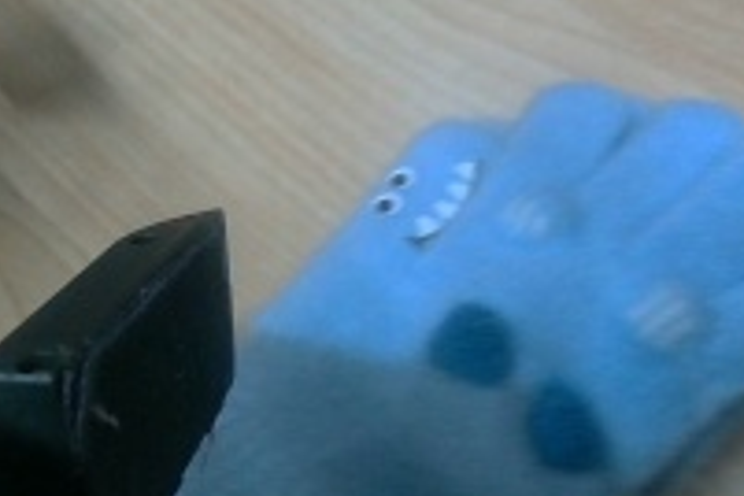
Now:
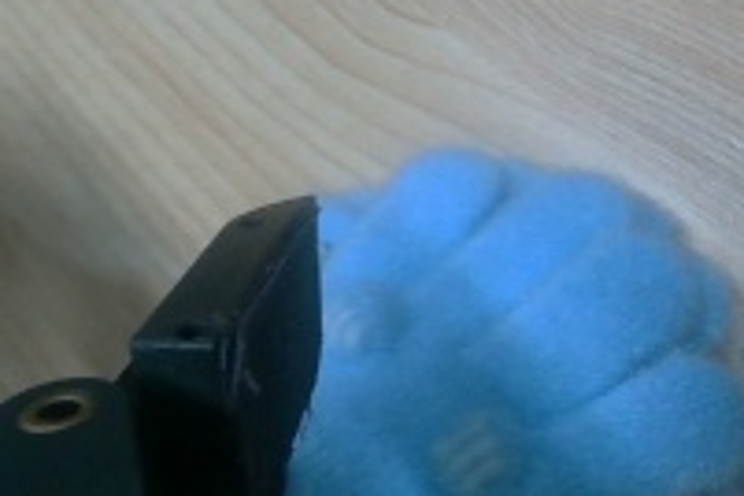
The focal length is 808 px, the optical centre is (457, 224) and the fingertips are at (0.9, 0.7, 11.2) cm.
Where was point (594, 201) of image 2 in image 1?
[721, 125]
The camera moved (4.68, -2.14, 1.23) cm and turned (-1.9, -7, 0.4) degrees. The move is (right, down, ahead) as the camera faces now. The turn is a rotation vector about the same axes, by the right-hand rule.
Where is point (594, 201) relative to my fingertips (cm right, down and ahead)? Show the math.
Match in image 1: (721, 125)
Lens distortion: small
Without the rotation = (721, 125) rotated by (1.9, 7, -0.4) degrees = (836, 90)
Parallax in x = 836 - 594 = 242 px
Pixels from centre = 836 - 457 = 379 px
Depth = (focal length * move right - pixels from centre * move ahead) / parallax = (808 * 4.68 - 379 * 1.23) / 242 = (3781.44 - 466.17) / 242 = 3315.27 / 242 = 13.7 cm
Right of the camera = (x - centre x) * depth / focal length = (594 - 457) * 13.7 / 808 = 2.3 cm
Down from the camera = (y - centre y) * depth / focal length = (201 - 224) * 13.7 / 808 = -0.4 cm
Offset = (right, down, depth) - fingertips = (2.3, -0.4, 13.7) - (0.9, 0.7, 11.2) = (1.4, -1.1, 2.5) cm
Would closing now pinch that exact spot? no
